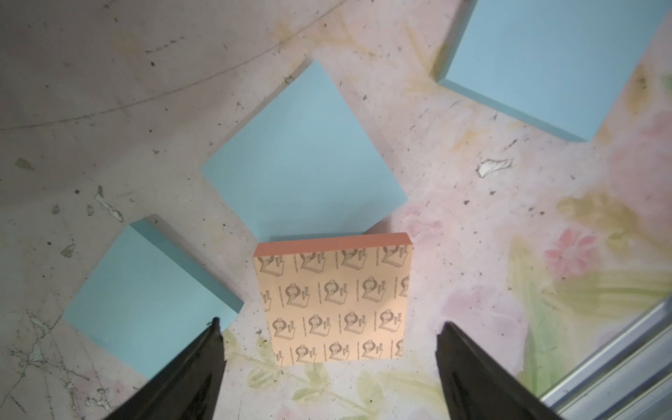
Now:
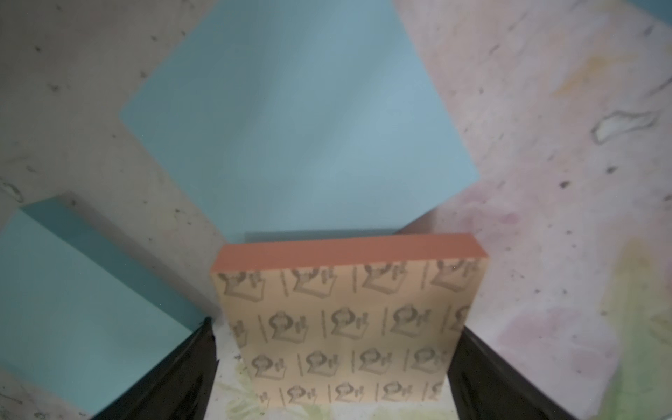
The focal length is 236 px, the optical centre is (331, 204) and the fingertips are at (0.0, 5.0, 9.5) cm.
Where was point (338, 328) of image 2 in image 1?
[329, 295]
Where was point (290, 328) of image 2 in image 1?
[298, 295]
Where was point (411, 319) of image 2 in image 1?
[374, 288]
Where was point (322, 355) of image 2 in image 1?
[319, 318]
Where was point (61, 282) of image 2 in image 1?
[146, 274]
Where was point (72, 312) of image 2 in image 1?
[149, 296]
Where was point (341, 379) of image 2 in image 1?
[333, 339]
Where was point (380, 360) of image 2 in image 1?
[358, 321]
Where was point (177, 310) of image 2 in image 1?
[220, 293]
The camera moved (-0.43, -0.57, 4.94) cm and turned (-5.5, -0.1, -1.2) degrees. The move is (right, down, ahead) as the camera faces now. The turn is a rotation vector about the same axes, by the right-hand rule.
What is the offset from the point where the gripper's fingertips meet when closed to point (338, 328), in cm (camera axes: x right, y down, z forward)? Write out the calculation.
In image 1: (329, 295)
Lens distortion: small
Corrected for the turn = (329, 295) rotated by (5.5, 0.1, 1.2) degrees = (328, 270)
Shift in y = 270 - 328 = -58 px
Pixels from centre = 270 - 204 = 66 px
Depth = (focal length * move down - pixels from centre * move ahead) / shift = (236 * (-0.57) - 66 * 4.94) / (-58) = (-134.52 - 326.04) / (-58) = -460.56 / (-58) = 7.9 cm
Right of the camera: about 0.2 cm
Down from the camera: about 3.9 cm
Offset = (right, down, depth) - fingertips = (0.2, 3.9, 7.9) - (0.0, 5.0, 9.5) = (0.2, -1.1, -1.6) cm
Between the fingers? maybe
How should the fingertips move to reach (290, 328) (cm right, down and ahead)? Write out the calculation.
In image 1: (298, 295)
Lens distortion: small
Corrected for the turn = (298, 295) rotated by (5.5, 0.1, 1.2) degrees = (298, 269)
Shift in y = 269 - 328 = -59 px
Pixels from centre = 269 - 204 = 65 px
Depth = (focal length * move down - pixels from centre * move ahead) / shift = (236 * (-0.57) - 65 * 4.94) / (-59) = (-134.52 - 321.1) / (-59) = -455.62 / (-59) = 7.7 cm
Right of the camera: about -1.3 cm
Down from the camera: about 3.8 cm
Offset = (right, down, depth) - fingertips = (-1.3, 3.8, 7.7) - (0.0, 5.0, 9.5) = (-1.3, -1.2, -1.8) cm
Between the fingers? no
